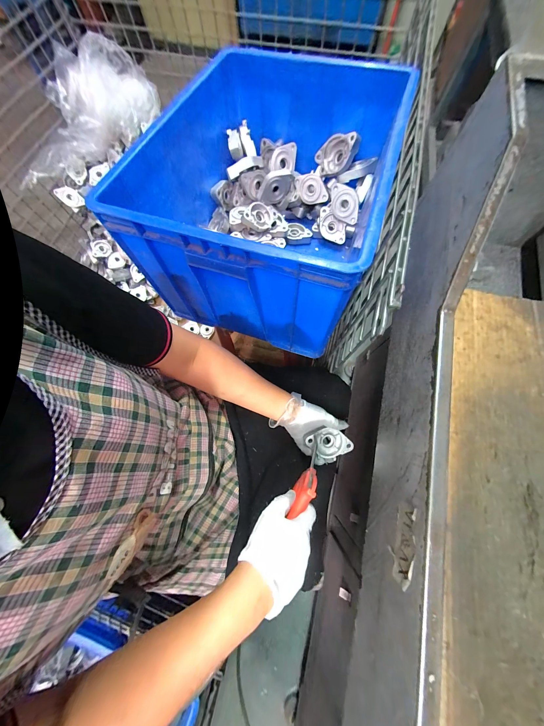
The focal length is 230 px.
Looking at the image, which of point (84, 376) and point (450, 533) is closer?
point (84, 376)

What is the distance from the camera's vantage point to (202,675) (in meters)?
0.222

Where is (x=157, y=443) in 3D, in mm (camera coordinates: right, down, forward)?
(-126, 88, 253)

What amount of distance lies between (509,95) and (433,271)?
20.1cm

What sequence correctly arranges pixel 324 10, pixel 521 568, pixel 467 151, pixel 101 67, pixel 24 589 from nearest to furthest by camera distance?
pixel 24 589, pixel 521 568, pixel 467 151, pixel 324 10, pixel 101 67

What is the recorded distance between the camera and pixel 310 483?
35.2 centimetres

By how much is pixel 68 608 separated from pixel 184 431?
0.208 meters

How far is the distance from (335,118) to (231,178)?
11.14 inches

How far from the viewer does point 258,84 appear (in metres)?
0.535

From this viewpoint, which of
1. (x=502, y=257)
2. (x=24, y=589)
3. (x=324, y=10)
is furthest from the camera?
(x=324, y=10)

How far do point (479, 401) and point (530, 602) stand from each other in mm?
192

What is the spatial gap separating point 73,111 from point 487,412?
4.823 ft

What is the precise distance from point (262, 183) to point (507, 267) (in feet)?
1.984

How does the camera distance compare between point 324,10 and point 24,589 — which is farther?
point 324,10

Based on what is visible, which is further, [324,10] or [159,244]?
[324,10]

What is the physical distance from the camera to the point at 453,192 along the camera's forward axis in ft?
1.114

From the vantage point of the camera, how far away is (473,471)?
0.841 feet

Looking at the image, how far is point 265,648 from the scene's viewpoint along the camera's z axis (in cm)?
85.0

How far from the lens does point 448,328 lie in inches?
11.33

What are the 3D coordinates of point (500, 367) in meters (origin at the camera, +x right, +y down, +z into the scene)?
(0.293, 0.006, 0.296)

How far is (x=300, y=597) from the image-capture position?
893 mm

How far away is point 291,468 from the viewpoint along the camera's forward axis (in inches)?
20.01

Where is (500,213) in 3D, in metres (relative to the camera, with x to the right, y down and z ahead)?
(0.471, -0.307, 0.476)
